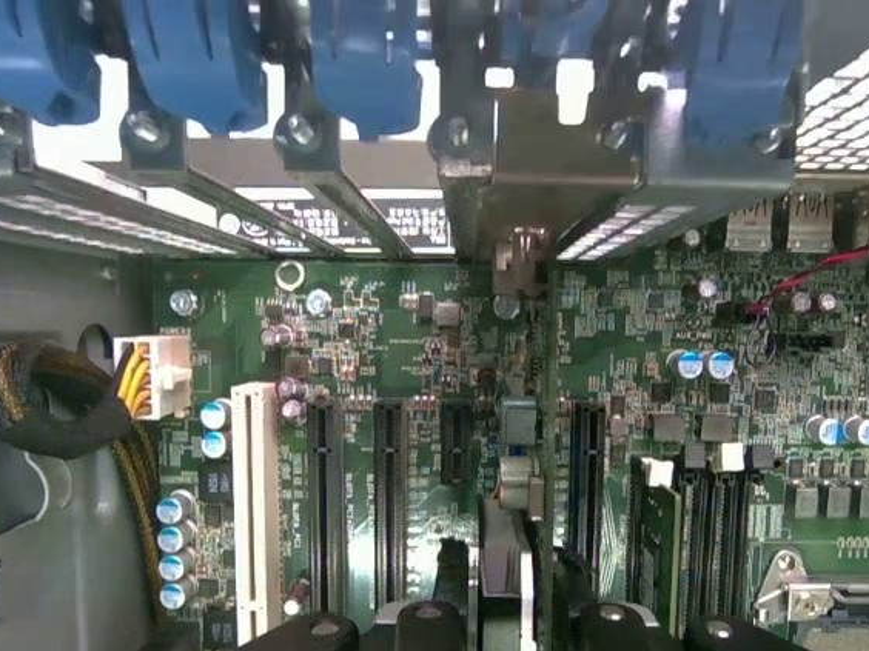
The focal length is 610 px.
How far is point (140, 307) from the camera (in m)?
0.187
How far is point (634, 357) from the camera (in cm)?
19.1
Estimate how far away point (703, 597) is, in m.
0.196
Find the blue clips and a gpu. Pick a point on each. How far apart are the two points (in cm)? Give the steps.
Blue clips: pixel (361, 70), depth ≈ 6.7 cm
Gpu: pixel (506, 591), depth ≈ 12.3 cm
Offset in the image plane ≈ 8.0 cm
Depth offset = 12.3 − 6.7 = 5.6 cm
Straight-line distance = √(offset in the image plane² + depth offset²) = √(8.0² + 5.6²) = 9.8 cm
